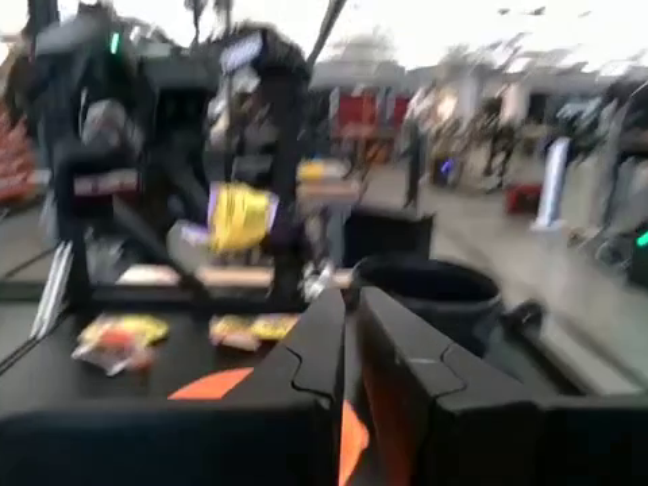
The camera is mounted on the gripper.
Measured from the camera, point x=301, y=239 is 71.7 cm away.
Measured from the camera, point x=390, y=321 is 8.6 cm away.
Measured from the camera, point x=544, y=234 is 436.8 cm away.
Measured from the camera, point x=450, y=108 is 484.9 cm away.
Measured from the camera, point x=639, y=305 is 283.3 cm away.
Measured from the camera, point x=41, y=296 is 72.9 cm away.
